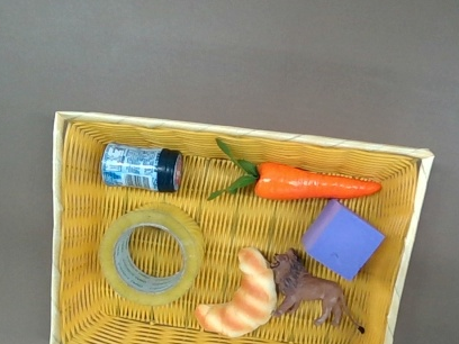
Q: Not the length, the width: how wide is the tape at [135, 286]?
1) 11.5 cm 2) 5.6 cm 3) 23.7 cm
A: 1
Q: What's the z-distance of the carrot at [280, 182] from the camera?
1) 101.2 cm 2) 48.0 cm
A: 2
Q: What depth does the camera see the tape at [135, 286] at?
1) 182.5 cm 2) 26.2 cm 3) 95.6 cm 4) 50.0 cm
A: 4
